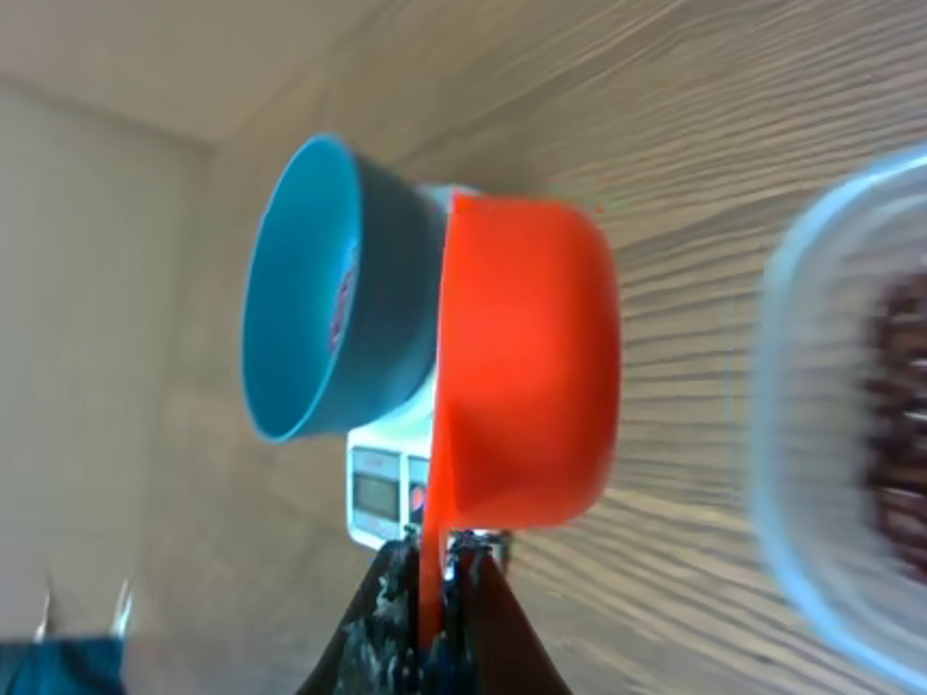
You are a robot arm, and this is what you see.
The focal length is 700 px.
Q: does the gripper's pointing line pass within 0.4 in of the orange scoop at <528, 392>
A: No
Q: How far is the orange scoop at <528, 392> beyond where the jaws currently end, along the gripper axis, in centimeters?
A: Approx. 1.9 cm
